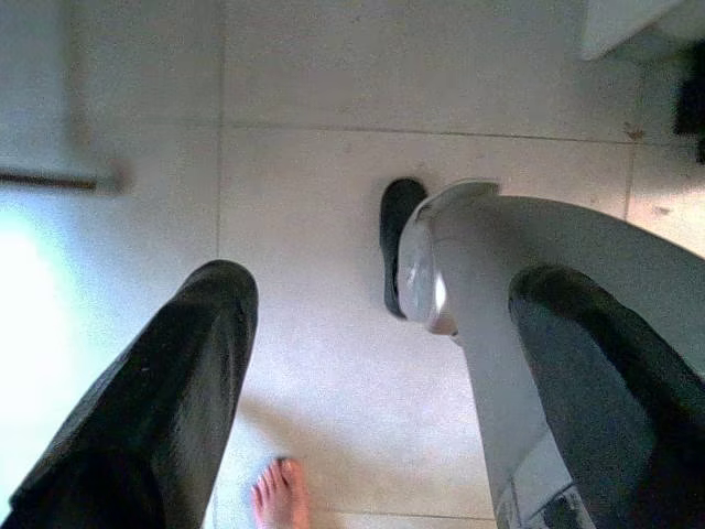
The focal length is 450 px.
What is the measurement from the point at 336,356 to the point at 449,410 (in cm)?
18.6

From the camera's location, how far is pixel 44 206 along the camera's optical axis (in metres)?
0.61

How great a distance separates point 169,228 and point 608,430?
629 millimetres

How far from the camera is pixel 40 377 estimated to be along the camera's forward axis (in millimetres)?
659

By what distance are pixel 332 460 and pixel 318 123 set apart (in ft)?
1.60

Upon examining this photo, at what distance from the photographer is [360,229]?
24.47 inches

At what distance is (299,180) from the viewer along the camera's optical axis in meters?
0.61

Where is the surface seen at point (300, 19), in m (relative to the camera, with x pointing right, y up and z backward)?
(-0.071, 0.313, -0.576)

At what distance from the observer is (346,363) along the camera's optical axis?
0.65 metres

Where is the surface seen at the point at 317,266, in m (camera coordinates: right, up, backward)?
(-0.053, -0.004, -0.630)

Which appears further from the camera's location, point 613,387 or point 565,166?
point 565,166

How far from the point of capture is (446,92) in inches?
23.25

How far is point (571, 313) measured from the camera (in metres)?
0.08

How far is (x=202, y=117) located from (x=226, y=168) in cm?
7.2

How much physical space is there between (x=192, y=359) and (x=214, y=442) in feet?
0.06

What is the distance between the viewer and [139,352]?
2.53 inches

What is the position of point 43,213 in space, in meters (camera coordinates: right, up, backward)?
(-0.427, 0.068, -0.614)

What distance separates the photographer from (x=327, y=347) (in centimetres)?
64.9

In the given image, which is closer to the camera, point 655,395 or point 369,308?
point 655,395

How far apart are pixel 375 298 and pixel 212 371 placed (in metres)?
0.57
